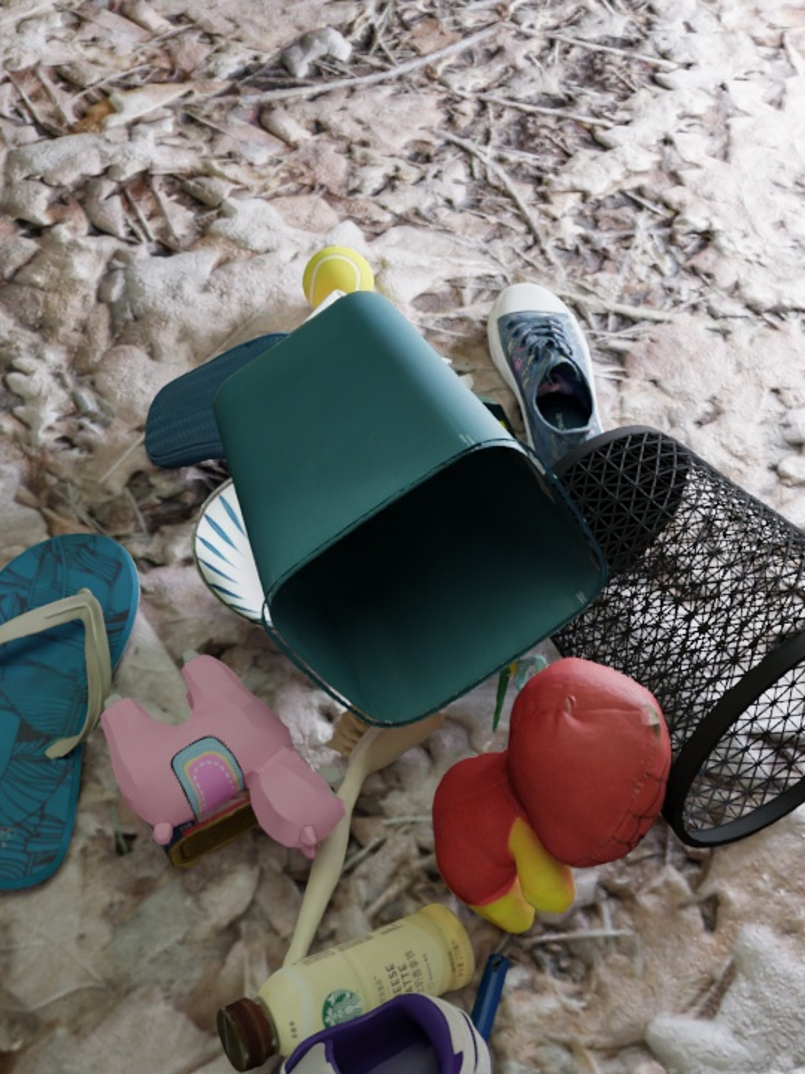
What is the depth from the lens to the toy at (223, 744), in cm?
90.1
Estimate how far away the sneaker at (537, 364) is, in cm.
119.0
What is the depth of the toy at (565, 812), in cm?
88.0
